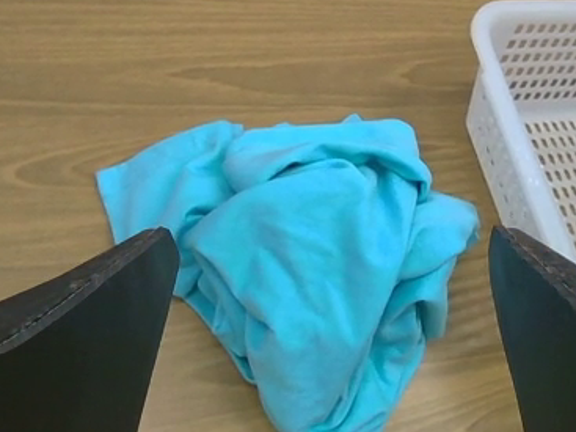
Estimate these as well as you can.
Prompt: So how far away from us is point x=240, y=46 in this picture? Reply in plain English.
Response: Seen from the camera, point x=240, y=46 lies at a depth of 48.8 centimetres.

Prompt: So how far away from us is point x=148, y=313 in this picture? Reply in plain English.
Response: Seen from the camera, point x=148, y=313 lies at a depth of 13.9 centimetres.

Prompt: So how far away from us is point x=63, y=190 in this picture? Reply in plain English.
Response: Seen from the camera, point x=63, y=190 lies at a depth of 41.3 centimetres.

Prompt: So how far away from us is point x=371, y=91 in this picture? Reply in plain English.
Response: Seen from the camera, point x=371, y=91 lies at a depth of 49.5 centimetres.

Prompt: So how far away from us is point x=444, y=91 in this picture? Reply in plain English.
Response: Seen from the camera, point x=444, y=91 lies at a depth of 51.1 centimetres.

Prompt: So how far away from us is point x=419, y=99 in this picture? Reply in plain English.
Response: Seen from the camera, point x=419, y=99 lies at a depth of 50.2 centimetres.

